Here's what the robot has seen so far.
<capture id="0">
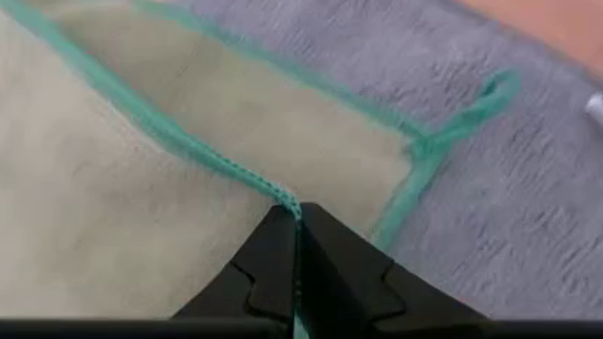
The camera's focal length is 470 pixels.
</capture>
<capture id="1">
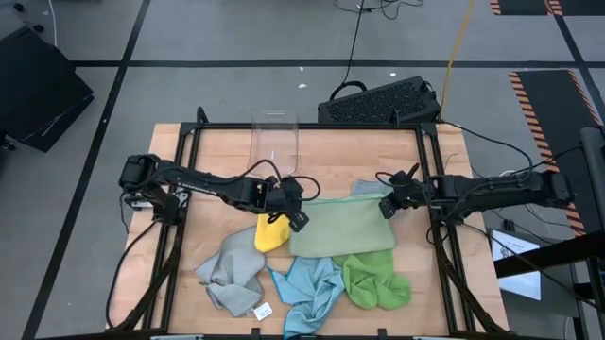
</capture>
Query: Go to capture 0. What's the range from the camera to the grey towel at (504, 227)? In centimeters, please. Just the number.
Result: 14
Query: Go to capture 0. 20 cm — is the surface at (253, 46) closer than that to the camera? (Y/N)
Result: Y
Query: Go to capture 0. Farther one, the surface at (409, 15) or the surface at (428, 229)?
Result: surface at (409, 15)
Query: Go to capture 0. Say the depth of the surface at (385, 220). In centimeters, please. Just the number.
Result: 13
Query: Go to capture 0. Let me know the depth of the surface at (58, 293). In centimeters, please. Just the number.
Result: 14
